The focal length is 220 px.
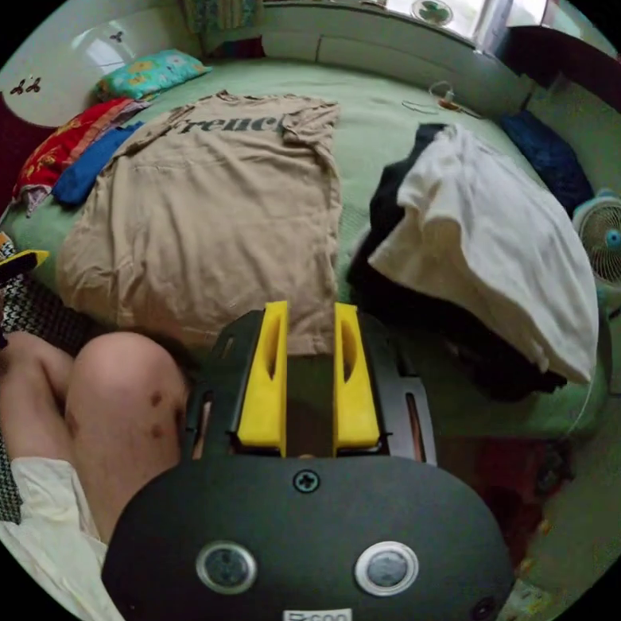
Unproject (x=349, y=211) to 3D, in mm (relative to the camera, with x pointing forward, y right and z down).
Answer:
(311, 58, -148)

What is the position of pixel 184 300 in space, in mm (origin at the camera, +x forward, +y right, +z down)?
(268, -168, -13)

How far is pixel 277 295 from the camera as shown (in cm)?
26.0

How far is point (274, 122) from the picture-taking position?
1.368 feet

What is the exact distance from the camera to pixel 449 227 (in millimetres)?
123

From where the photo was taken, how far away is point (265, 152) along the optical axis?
0.368 meters

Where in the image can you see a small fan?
[615,240]

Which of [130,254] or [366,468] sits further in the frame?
[130,254]

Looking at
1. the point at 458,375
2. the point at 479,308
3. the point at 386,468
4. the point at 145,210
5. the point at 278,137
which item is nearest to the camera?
the point at 386,468

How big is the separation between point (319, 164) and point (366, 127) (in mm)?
241

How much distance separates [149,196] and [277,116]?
36.2 centimetres

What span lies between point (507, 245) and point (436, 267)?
2.77 inches

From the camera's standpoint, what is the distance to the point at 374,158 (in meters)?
0.370

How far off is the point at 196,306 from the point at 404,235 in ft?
0.828

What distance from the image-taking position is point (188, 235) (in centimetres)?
29.1

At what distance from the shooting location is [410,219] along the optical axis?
0.154 m

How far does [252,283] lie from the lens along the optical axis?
26.6 cm

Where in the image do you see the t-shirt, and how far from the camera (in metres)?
(218, 196), 0.323 metres

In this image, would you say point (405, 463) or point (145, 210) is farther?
point (145, 210)
